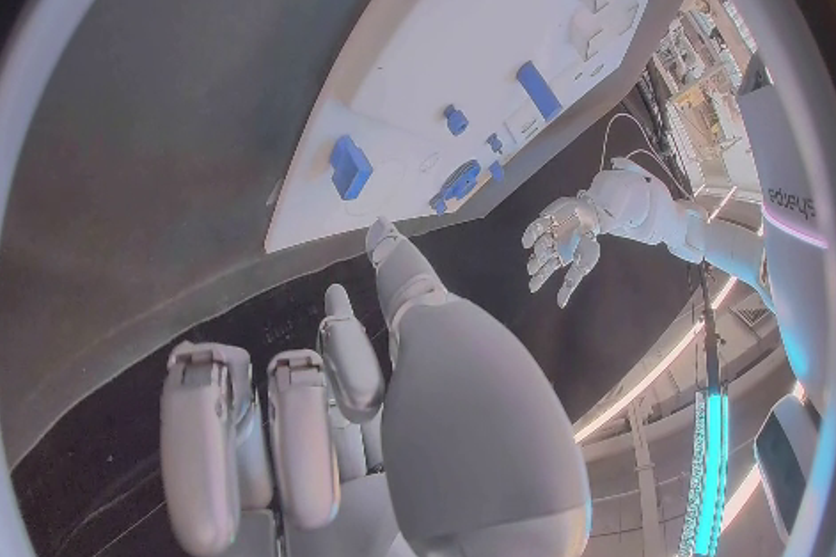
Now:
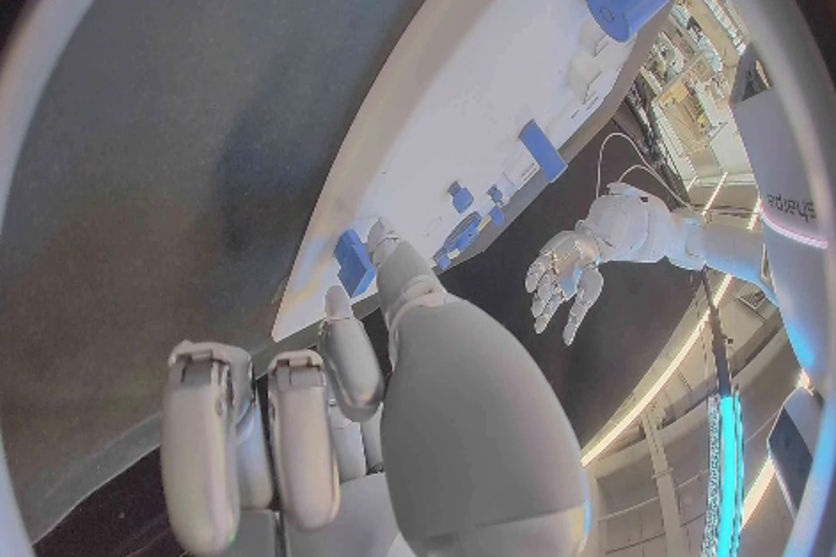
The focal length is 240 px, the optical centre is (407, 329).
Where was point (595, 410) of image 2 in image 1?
[582, 394]
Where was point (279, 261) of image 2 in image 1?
[276, 158]
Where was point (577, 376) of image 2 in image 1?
[568, 356]
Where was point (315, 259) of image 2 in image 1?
[310, 163]
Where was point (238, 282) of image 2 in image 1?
[235, 173]
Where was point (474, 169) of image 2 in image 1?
[471, 100]
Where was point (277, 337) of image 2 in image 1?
[270, 249]
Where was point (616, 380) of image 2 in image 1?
[606, 366]
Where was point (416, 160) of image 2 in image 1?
[411, 69]
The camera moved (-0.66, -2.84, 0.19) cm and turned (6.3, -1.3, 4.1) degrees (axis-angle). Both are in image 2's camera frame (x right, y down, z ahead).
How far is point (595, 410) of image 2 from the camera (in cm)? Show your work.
Same point in image 1: (582, 394)
Lens distortion: too large to triangulate
Depth ≈ 108.5 cm
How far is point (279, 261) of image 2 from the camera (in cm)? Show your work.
Same point in image 1: (276, 158)
Lens distortion: too large to triangulate
Depth ≈ 11.4 cm
